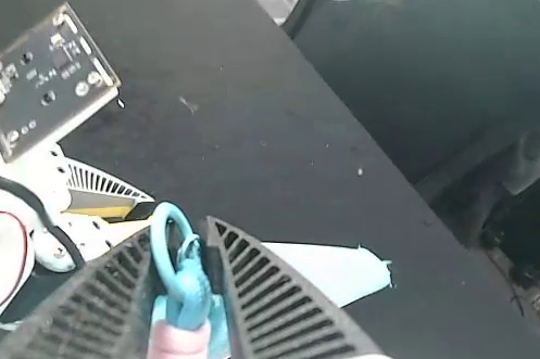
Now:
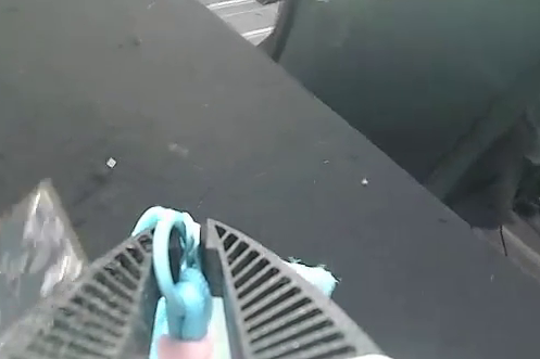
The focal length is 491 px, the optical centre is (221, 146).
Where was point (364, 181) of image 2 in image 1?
[360, 171]
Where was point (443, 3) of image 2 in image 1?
[465, 19]
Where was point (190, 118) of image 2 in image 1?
[204, 78]
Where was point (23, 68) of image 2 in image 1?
out of view
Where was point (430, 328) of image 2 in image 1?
[401, 318]
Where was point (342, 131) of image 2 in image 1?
[347, 121]
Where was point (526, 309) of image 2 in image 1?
[491, 319]
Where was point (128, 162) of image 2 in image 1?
[138, 106]
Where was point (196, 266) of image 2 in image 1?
moved
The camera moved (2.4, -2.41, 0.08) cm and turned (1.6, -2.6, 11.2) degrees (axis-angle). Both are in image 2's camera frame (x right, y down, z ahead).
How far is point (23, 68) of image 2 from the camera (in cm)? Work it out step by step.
In image 1: out of view, so can't triangulate
Depth ≈ 49.9 cm
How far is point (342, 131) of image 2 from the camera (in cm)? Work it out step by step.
In image 1: (347, 121)
Lens distortion: small
Without the rotation = (347, 121) rotated by (-1.6, 2.6, -11.2) degrees = (365, 108)
Shift in x = 365 - 342 = 23 px
Pixels from centre = 365 - 221 = 144 px
Depth = (focal length × move right - pixels from centre × move ahead) / shift = (491 × 2.4 - 144 × 0.08) / 23 = (1178.4 - 11.52) / 23 = 1166.88 / 23 = 50.7 cm
